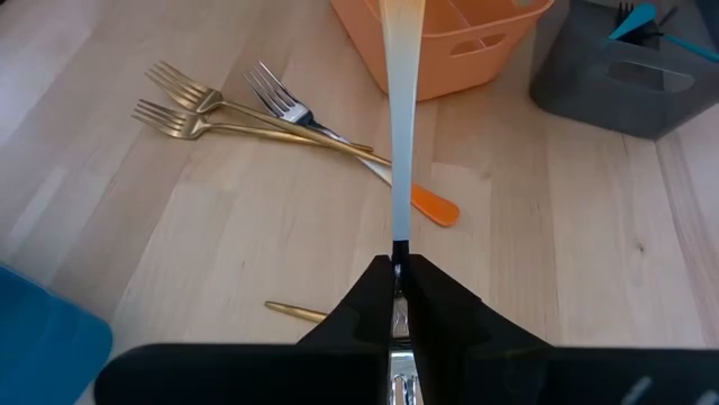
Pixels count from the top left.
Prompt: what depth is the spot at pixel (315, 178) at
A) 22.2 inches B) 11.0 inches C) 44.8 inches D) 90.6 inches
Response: B

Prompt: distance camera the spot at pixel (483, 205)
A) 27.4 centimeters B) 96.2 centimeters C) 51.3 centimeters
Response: A

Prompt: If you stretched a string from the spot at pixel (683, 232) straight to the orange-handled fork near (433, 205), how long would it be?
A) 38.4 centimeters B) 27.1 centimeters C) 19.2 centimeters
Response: C

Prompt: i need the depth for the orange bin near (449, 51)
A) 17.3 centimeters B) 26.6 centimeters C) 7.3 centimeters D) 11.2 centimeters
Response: B

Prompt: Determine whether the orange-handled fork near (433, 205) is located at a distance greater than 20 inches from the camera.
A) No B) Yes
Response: A

